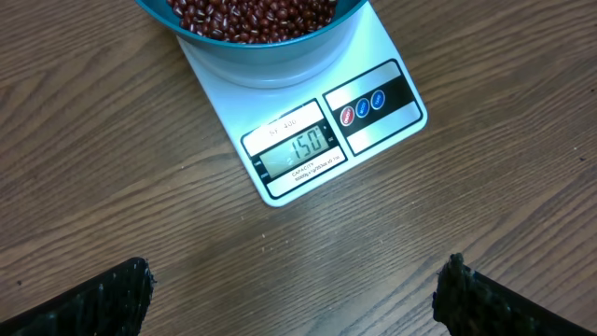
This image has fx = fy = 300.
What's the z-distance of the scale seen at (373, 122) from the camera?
9.6 inches.
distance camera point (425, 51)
10.6 inches.
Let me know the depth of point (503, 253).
10.1 inches.
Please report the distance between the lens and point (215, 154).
9.9 inches.
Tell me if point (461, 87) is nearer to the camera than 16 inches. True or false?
True.
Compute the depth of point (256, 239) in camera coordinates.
9.7 inches.
